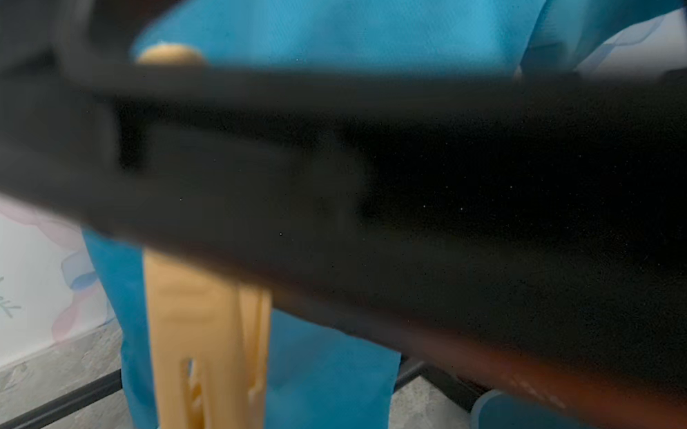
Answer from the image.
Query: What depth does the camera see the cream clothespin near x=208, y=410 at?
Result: 68 mm
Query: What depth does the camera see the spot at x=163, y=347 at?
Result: 65 mm
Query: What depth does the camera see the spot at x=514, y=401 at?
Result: 445 mm
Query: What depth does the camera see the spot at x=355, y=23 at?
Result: 240 mm
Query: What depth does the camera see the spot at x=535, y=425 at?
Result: 454 mm
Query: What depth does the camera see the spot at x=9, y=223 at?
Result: 438 mm
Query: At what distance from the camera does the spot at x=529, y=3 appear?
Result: 249 mm
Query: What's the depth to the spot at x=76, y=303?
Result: 525 mm
